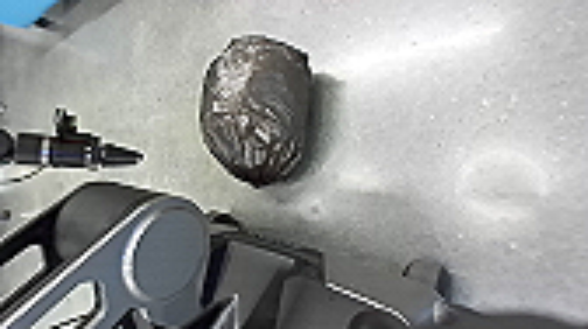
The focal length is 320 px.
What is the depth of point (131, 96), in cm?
136.8
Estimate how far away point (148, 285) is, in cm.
33.8
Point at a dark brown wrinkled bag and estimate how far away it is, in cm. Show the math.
Location: (257, 82)
Edge pixels: (244, 178), (264, 40)
Size in the image = √((264 − 244)² + (178 − 40)²) = 139 px
Physical size ≈ 32.5 cm
Distance from the camera = focal length × physical size / size in the image = 320 × 32.5 / 139 = 74.8 cm
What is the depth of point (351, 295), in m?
0.478
